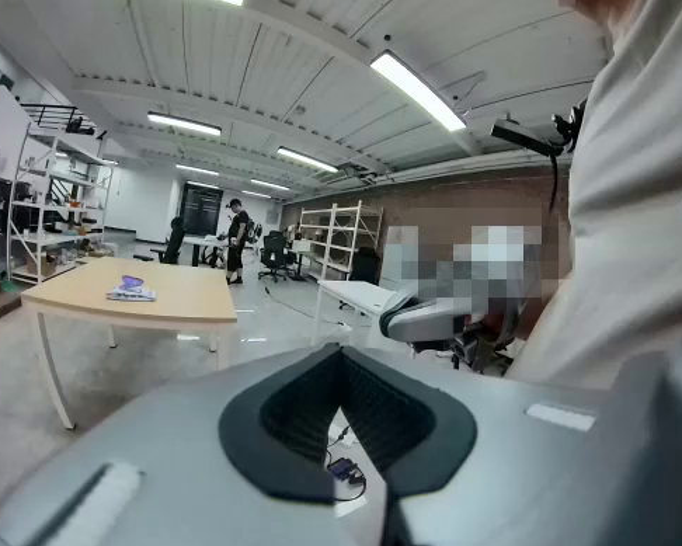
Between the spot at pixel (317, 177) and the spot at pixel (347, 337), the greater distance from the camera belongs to the spot at pixel (317, 177).
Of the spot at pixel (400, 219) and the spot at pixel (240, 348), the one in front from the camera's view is the spot at pixel (240, 348).
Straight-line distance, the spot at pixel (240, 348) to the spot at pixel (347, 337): 4 ft.
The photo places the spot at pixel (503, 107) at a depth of 5 ft.
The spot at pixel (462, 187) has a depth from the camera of 10 ft.
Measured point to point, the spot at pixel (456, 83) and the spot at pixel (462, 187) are 6 ft apart.
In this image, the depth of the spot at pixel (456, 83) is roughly 5 ft.
